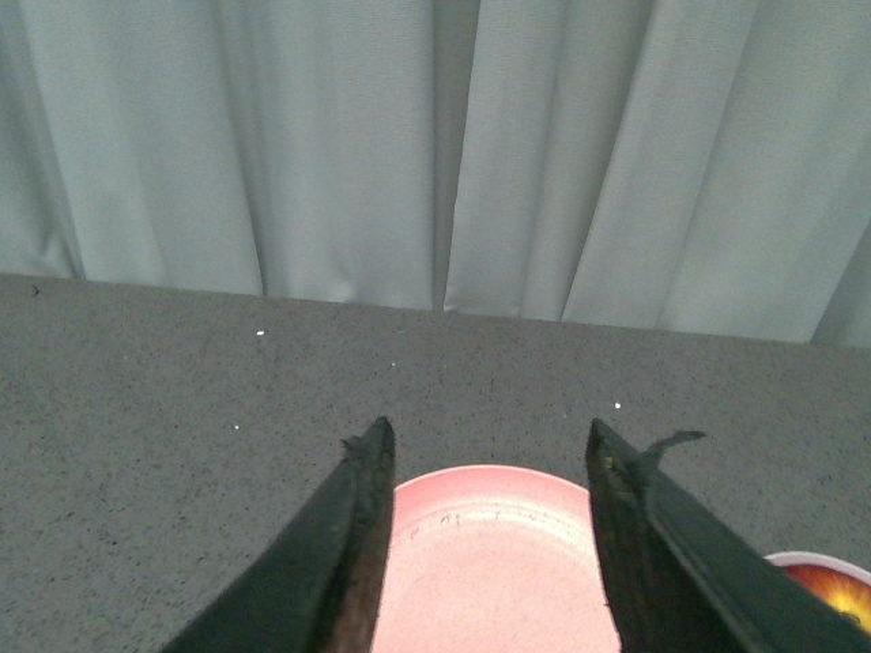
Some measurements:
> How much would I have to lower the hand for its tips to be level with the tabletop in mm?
Around 249 millimetres.
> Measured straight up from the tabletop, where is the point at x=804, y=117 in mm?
Around 228 millimetres.
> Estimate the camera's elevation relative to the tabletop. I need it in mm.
Around 322 millimetres.
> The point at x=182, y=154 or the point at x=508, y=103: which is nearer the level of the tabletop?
The point at x=182, y=154.
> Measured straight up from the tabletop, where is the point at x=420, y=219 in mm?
Around 106 millimetres.
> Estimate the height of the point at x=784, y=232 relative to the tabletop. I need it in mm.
Around 124 millimetres.
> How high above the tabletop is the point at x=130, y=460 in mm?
Around 0 millimetres.
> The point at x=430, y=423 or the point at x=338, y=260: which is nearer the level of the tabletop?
The point at x=430, y=423.
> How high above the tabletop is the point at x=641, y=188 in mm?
Around 158 millimetres.
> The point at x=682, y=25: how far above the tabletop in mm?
Around 289 millimetres.
